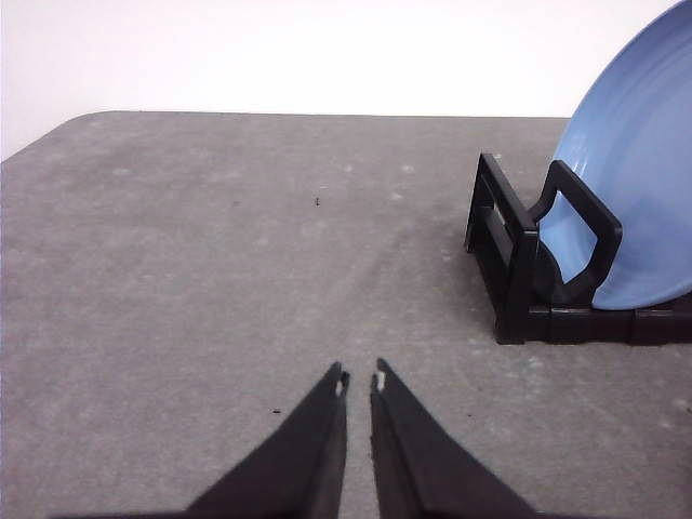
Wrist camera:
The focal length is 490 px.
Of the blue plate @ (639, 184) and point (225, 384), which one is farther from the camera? the blue plate @ (639, 184)
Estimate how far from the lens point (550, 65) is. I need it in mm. approx. 679 mm
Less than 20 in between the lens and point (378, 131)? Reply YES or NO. NO
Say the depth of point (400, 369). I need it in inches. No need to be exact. approx. 11 in
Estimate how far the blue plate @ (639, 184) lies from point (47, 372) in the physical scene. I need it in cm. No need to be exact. approx. 39 cm
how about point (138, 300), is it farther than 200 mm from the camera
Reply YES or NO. YES
